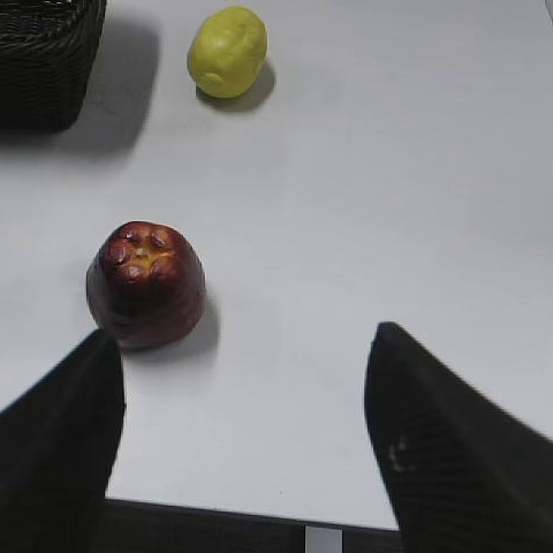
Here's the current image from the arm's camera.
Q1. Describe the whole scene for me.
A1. A white tabletop holds a dark red apple-like fruit on the left and a yellow lemon-like fruit near the top. Part of a dark woven basket shows in the top left corner. Two dark gripper fingers reach in from the bottom corners, and neither is holding anything.

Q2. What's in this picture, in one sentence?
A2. A wrist camera view of a white table with two fruit-like objects, part of a dark basket and the gripper's two dark fingers.

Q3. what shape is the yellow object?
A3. Rounded, slightly oval

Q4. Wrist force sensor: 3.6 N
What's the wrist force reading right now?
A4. 3.6 N

Q5. How far is the dark red apple-like fruit at pixel (148, 286) from the end of the gripper fingers?
A5. 210 millimeters

